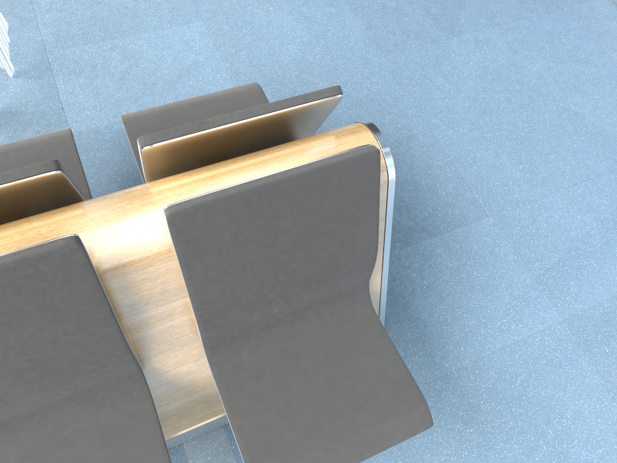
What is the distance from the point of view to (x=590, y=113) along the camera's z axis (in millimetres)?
2581

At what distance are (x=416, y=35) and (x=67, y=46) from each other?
66.4 inches

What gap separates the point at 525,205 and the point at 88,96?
6.36 ft

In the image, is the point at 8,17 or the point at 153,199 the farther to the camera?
the point at 8,17

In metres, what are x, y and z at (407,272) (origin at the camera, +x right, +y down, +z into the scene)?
(0.38, 0.16, 2.06)

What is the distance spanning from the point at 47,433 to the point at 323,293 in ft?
2.50

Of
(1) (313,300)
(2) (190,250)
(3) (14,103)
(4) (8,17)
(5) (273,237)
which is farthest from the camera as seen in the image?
(4) (8,17)

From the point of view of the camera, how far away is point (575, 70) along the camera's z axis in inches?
107

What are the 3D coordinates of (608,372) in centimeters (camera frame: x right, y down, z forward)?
(109, 51, 194)

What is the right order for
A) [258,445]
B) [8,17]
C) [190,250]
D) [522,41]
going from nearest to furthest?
[190,250], [258,445], [8,17], [522,41]

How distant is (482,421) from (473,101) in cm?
147

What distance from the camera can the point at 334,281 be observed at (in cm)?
141

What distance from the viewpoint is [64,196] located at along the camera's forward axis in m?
1.28

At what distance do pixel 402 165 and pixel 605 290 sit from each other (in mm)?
944

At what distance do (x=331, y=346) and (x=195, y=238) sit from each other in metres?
0.56

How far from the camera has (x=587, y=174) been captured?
2388 millimetres

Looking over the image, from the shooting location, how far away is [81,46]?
2467 millimetres

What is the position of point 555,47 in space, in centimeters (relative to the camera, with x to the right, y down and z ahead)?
(129, -96, 279)

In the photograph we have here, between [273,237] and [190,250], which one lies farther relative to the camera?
[273,237]

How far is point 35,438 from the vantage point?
129 cm

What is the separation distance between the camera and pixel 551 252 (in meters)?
2.17

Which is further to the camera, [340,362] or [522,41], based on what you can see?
[522,41]

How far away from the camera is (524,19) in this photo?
2.88 m
